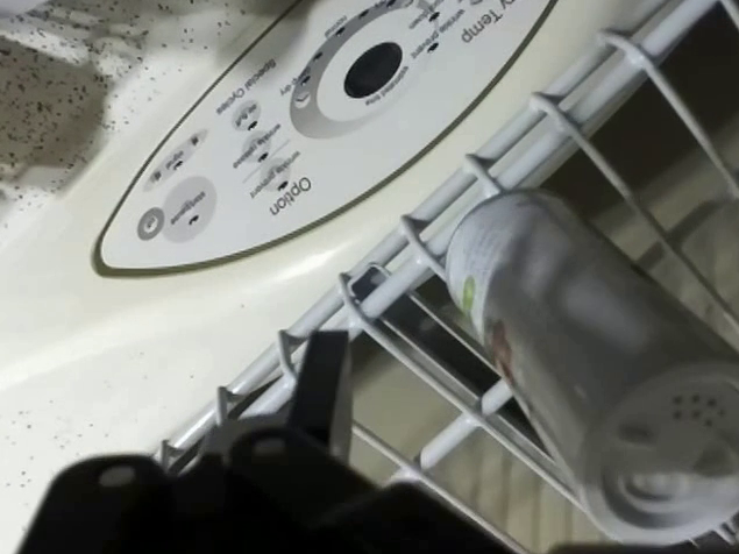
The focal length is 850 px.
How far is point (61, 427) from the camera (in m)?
0.471
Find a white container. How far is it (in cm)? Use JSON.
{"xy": [654, 410], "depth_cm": 14.6}
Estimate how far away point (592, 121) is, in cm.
22.3
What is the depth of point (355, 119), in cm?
40.8
